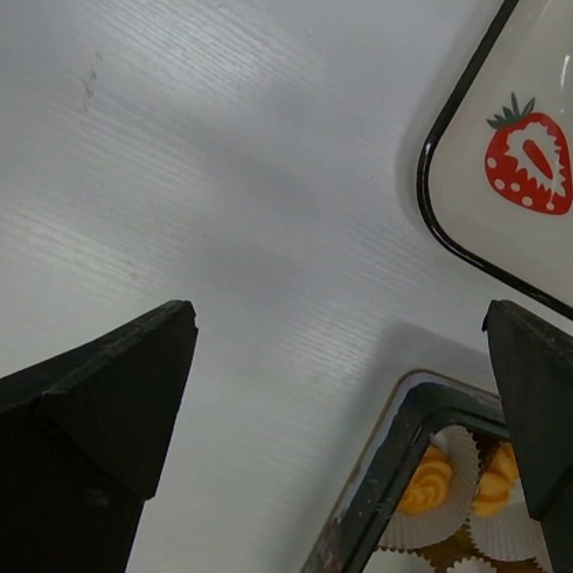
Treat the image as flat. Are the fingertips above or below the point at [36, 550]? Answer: above
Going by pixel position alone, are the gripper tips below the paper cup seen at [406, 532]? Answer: no
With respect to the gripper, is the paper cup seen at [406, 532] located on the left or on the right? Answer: right
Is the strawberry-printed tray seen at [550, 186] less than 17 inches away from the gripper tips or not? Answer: yes
